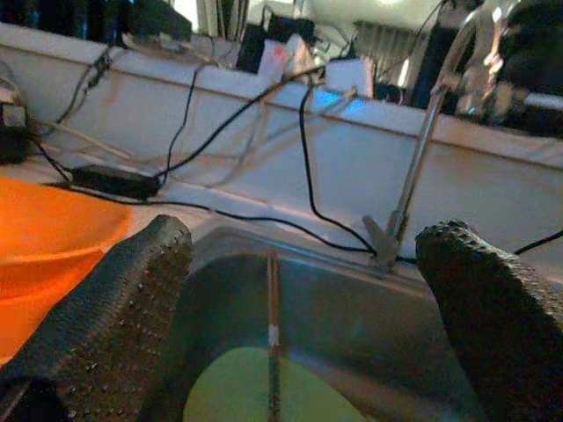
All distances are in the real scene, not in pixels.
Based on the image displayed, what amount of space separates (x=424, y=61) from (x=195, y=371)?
614 mm

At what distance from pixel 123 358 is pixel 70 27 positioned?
82.6cm

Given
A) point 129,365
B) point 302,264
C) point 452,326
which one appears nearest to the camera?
point 129,365

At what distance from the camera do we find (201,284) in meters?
0.44

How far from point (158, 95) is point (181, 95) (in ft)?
0.15

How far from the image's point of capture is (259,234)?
22.39 inches

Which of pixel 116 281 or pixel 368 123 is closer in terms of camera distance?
pixel 116 281

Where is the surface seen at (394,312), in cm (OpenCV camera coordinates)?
(16.2, 15.2, 50.5)

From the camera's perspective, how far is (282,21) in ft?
1.94

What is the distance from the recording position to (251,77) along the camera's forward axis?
0.56 metres

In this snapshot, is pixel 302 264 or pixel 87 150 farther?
pixel 87 150

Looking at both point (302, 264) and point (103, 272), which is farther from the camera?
point (302, 264)

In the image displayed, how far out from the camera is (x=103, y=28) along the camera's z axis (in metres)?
0.68

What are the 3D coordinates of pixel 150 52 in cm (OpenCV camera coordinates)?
(-21.3, -25.1, 56.7)

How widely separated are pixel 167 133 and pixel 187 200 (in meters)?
0.12

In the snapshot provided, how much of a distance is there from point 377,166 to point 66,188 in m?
0.51

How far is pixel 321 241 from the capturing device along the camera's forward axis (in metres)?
0.59

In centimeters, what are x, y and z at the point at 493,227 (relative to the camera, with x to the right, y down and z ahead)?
(33.0, 3.2, 54.6)

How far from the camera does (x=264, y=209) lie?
2.023 ft

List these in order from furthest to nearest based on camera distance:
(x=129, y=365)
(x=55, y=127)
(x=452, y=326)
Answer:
(x=55, y=127) > (x=452, y=326) > (x=129, y=365)

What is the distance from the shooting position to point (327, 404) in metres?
0.47

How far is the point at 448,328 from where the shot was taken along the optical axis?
86 mm
